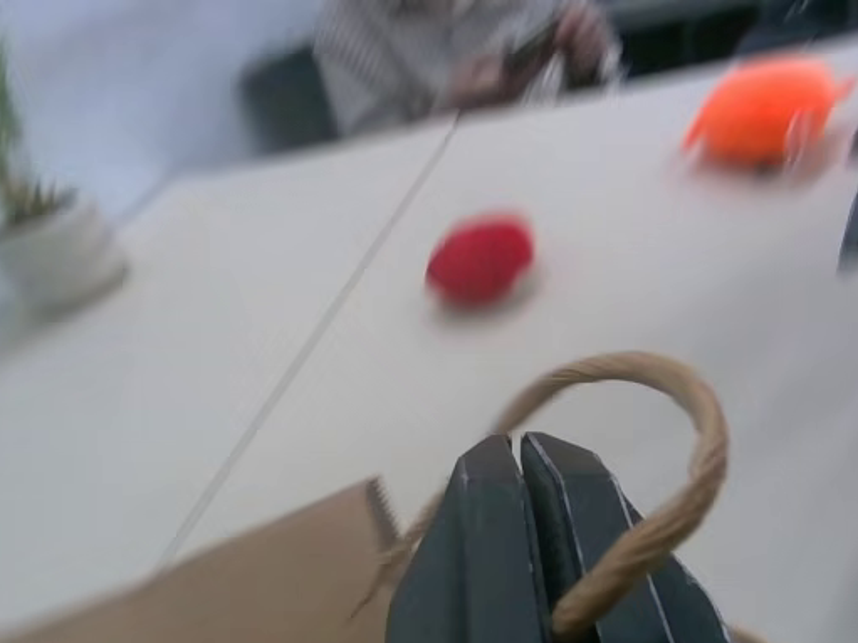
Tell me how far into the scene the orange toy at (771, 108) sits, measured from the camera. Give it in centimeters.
Roughly 43.4 centimeters

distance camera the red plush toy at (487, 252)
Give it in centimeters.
Roughly 40.7 centimeters

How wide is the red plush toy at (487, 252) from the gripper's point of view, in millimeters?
Roughly 71 millimeters

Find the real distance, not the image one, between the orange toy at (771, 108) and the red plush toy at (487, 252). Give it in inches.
Roughly 8.6 inches

